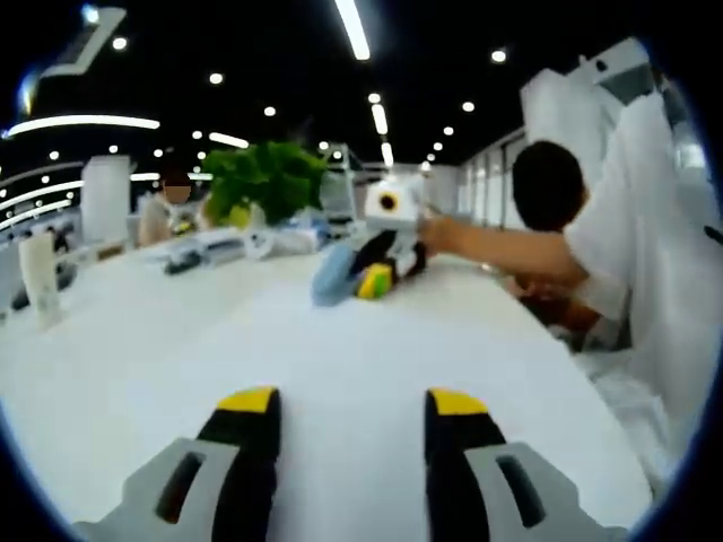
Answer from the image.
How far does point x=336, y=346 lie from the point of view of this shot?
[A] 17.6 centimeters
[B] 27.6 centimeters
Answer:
A
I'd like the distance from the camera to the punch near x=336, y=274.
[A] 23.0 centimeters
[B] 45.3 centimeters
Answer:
A
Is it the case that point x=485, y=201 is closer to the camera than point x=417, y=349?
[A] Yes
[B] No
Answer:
B
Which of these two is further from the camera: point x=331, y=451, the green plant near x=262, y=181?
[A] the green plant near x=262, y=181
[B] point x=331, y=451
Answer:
A
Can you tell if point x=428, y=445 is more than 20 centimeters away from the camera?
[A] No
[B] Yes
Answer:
A
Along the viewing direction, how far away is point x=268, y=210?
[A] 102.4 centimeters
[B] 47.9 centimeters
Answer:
B
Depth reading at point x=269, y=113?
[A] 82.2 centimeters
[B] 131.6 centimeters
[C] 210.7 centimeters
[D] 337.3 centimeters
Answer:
D
